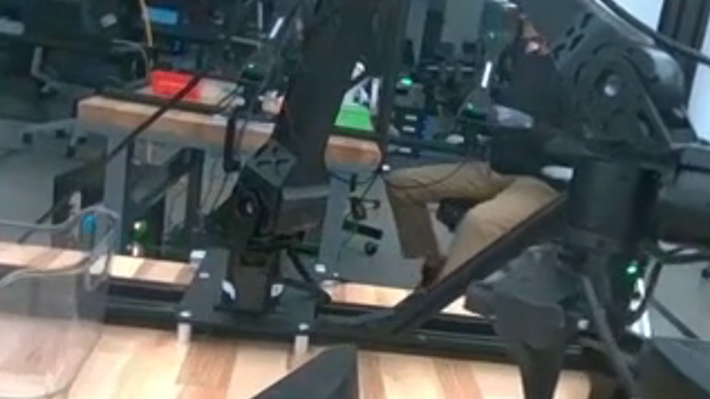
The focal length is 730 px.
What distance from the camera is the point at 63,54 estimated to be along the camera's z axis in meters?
4.596

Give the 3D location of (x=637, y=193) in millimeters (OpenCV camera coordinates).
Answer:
(184, -4, 455)

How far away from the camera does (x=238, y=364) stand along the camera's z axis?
0.658 m

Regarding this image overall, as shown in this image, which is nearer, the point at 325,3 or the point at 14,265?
the point at 325,3

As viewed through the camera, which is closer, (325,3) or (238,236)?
(325,3)

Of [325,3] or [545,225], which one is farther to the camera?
[545,225]

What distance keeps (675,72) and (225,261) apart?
20.92 inches

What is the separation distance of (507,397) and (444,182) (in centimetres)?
193.2

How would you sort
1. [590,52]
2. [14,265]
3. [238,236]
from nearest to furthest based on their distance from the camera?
[590,52], [238,236], [14,265]

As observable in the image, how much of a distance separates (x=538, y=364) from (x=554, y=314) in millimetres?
93

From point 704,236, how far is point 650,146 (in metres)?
0.065

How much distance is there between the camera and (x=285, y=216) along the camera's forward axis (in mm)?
664

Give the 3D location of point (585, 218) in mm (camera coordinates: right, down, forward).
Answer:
(154, 13, 469)

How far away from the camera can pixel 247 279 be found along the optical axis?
27.69 inches

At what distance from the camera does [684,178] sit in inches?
17.13

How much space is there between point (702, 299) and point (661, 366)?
4.174 m

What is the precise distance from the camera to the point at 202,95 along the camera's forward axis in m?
2.263

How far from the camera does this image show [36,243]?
868 millimetres

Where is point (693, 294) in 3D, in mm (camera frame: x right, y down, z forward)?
(1880, 526, 3809)

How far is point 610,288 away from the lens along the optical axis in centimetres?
45.9

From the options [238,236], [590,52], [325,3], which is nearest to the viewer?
[590,52]

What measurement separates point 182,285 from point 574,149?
45.6cm

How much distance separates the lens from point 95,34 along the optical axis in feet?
14.881
